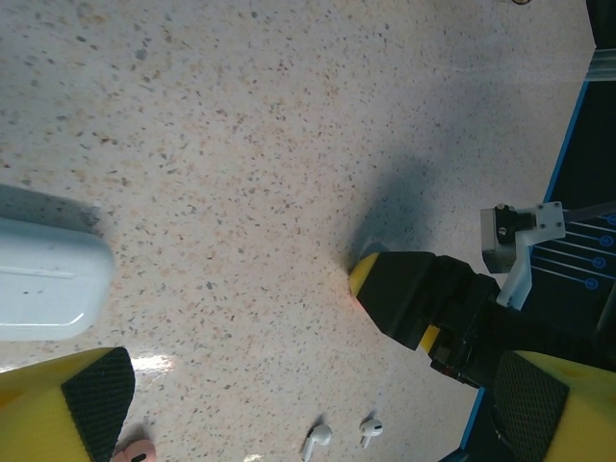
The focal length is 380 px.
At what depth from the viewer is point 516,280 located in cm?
24.3

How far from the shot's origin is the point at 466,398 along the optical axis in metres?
0.59

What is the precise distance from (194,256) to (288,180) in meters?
0.07

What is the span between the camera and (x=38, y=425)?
0.07 meters

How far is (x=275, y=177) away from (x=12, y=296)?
0.14 metres

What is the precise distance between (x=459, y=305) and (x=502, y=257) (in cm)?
6.1

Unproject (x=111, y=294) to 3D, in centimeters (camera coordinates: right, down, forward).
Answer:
(-9.1, 3.0, 17.3)

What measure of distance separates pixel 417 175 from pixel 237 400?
0.755 ft

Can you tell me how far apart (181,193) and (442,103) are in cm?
24.9

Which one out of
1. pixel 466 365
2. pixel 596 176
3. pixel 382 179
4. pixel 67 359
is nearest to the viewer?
pixel 67 359

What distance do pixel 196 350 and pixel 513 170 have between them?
454 millimetres

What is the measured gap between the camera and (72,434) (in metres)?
0.07

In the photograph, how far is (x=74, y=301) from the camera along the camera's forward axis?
145 millimetres

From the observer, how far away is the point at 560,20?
0.47 meters

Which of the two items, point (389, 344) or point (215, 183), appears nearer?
point (215, 183)

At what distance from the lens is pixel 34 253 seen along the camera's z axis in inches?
5.15

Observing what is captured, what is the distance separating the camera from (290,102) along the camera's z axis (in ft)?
0.71

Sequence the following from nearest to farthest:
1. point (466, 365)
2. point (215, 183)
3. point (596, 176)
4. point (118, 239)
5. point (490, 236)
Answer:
point (118, 239)
point (215, 183)
point (466, 365)
point (490, 236)
point (596, 176)

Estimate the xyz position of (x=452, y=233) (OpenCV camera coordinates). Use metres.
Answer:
(0.158, 0.003, 0.407)

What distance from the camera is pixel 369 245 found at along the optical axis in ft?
1.00

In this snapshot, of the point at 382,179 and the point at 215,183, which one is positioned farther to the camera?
the point at 382,179

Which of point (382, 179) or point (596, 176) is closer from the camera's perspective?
point (382, 179)

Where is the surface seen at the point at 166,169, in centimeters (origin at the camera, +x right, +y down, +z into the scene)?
(-6.7, -2.9, 17.7)
